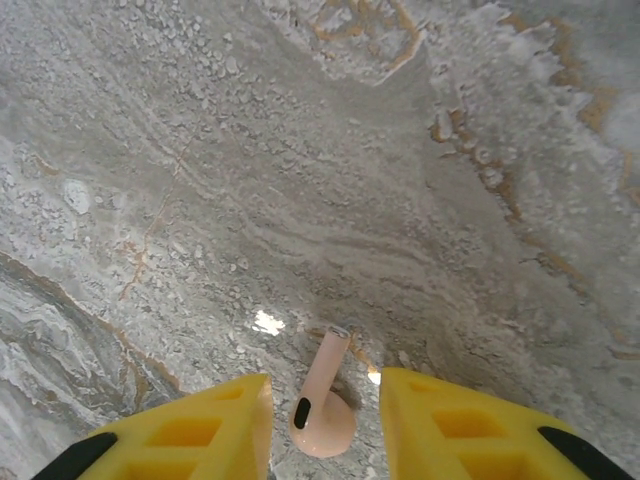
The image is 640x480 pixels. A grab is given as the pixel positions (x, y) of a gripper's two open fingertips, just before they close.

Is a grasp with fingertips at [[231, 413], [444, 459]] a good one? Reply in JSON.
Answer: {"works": true}

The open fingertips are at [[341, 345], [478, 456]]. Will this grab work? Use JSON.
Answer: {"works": false, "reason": "slips"}

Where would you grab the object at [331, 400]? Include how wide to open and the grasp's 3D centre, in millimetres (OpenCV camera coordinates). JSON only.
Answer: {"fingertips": [[262, 379], [397, 398]], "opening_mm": 36, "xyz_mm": [1, 37, 98]}

